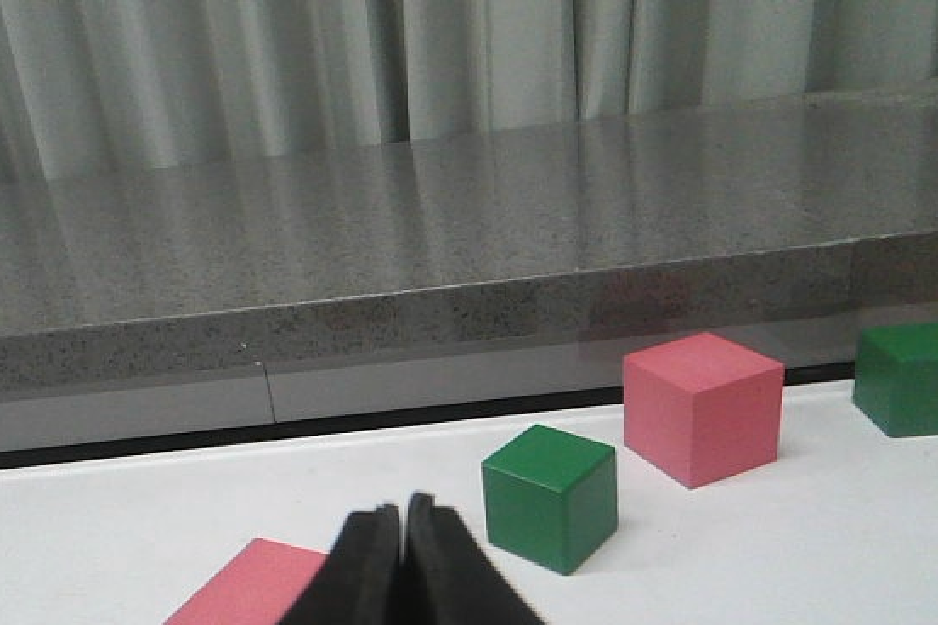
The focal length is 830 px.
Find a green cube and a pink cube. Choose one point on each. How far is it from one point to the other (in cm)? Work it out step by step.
Green cube: pixel (904, 379), depth ≈ 46.6 cm
Pink cube: pixel (238, 613), depth ≈ 31.7 cm
Difference in the image plane ≈ 35.2 cm
Depth difference = 46.6 - 31.7 = 14.9 cm
Distance = √(difference in the image plane² + depth difference²) = √(35.2² + 14.9²) = 38.2 cm
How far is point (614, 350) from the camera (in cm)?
55.1
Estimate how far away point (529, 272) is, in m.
0.523
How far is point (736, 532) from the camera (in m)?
0.421
